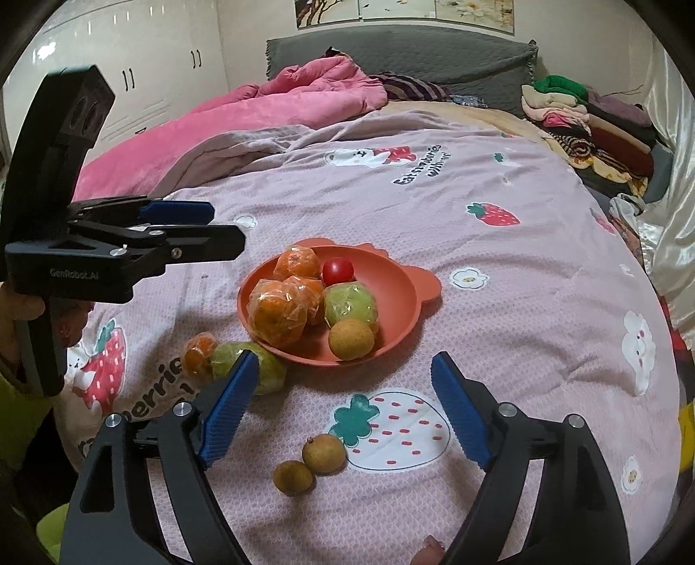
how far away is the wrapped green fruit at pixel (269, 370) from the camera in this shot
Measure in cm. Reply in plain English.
That's 16cm.
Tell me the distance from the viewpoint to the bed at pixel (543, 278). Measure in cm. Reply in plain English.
Somewhere near 21cm.
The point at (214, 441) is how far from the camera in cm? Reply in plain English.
Depth: 7cm.
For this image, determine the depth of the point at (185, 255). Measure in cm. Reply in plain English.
11cm.
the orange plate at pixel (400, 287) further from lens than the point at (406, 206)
no
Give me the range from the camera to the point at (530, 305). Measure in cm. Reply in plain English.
19cm, roughly.
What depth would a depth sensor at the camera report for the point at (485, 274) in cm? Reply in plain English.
Somewhere near 22cm.
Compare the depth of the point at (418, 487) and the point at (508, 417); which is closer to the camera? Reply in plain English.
I'd say the point at (508, 417).
